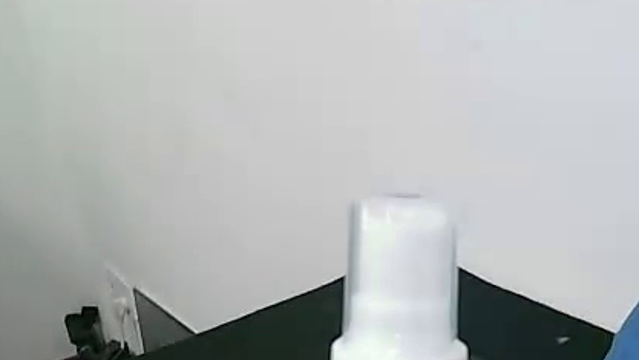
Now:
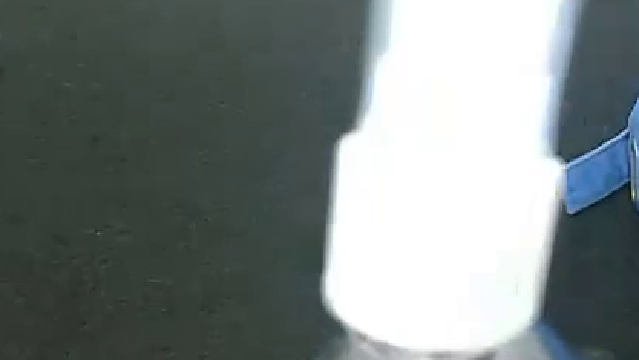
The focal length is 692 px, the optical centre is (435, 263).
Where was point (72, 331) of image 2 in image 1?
out of view
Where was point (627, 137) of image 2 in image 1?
out of view
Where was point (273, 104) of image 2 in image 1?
out of view
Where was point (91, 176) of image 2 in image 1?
out of view
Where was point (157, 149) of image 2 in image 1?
out of view
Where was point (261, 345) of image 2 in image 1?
out of view
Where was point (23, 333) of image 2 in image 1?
out of view
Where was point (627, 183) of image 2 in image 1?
out of view
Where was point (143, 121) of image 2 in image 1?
out of view
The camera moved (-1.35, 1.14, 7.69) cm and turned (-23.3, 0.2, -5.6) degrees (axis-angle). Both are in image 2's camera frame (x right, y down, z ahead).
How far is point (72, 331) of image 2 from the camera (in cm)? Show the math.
Match in image 1: out of view, so can't triangulate
Depth by eye ≈ 19.4 cm
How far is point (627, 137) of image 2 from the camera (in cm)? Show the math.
Match in image 1: out of view, so can't triangulate
Depth by eye ≈ 25.8 cm
